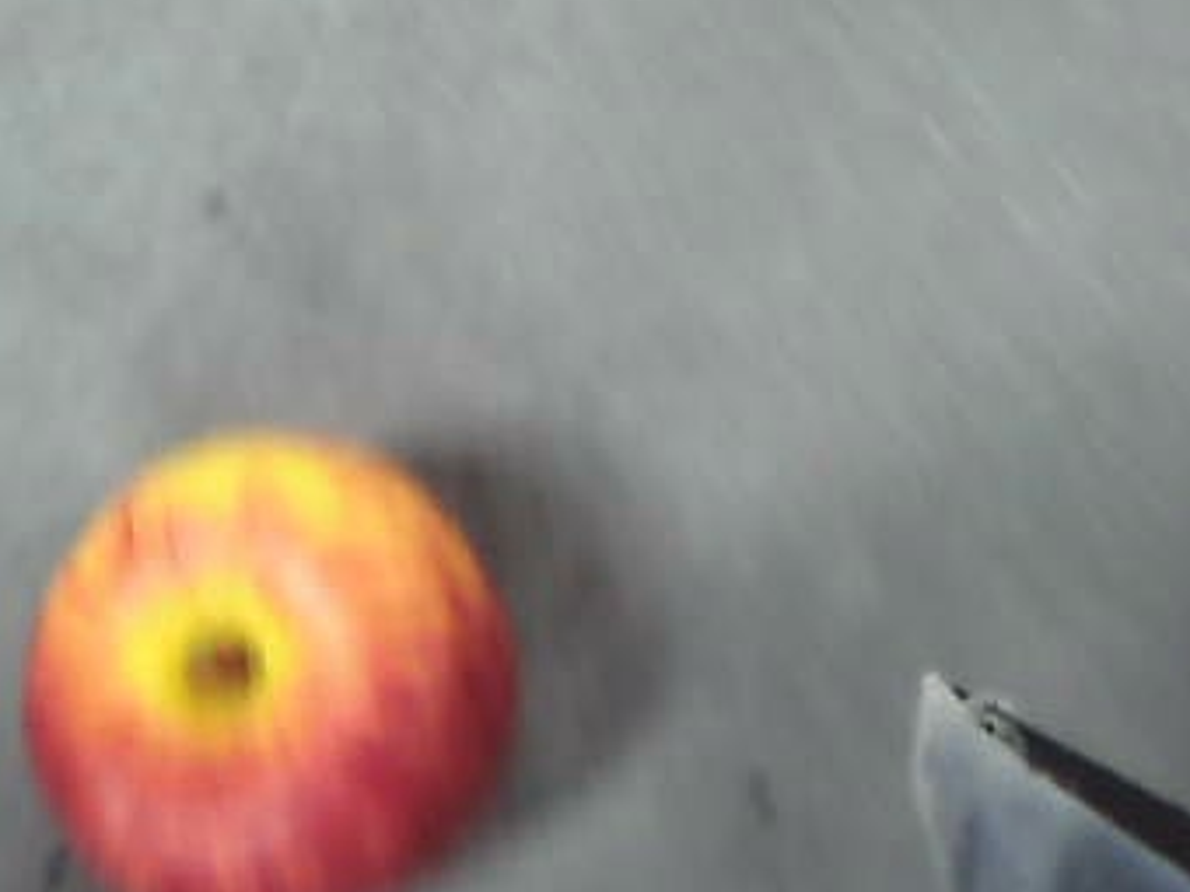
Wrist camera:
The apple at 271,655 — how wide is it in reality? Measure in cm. 6.9 cm
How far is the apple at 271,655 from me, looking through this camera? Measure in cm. 21.1 cm
